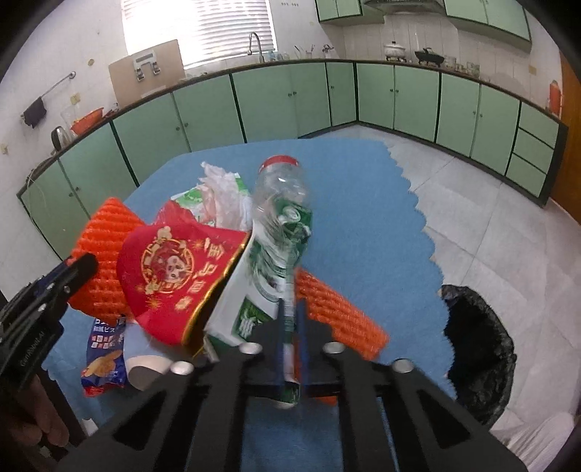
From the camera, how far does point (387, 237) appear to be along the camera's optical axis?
21.3 cm

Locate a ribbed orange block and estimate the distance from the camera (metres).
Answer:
(100,261), 0.132 metres

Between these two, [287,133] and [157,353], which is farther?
[287,133]

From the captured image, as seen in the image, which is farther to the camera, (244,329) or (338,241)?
(338,241)

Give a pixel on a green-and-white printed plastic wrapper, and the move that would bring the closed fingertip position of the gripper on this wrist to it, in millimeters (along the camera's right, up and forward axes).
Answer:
(276, 261), offset (-10, 28, 8)

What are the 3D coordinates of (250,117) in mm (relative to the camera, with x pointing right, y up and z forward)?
(-313, 995, 1471)

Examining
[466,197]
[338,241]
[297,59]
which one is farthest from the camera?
[297,59]

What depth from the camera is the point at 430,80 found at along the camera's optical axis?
1197 mm

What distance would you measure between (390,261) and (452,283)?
29.48 inches

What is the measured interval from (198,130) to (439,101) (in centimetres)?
194.8

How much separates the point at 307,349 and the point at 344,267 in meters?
0.125

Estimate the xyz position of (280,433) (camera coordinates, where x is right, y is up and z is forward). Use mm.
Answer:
(-7, -121, 108)

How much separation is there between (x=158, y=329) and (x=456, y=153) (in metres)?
2.200

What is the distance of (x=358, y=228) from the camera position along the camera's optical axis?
0.228 m

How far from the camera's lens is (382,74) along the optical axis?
1520 millimetres

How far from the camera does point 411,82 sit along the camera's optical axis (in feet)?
4.450

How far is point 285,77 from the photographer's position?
4.605ft

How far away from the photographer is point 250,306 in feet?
0.359

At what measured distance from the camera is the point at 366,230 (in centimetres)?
22.5

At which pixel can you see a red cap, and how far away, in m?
[281,160], 0.232 m

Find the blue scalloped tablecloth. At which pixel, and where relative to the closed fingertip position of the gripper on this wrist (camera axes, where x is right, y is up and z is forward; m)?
[363,225], offset (0.076, 0.061, 0.100)
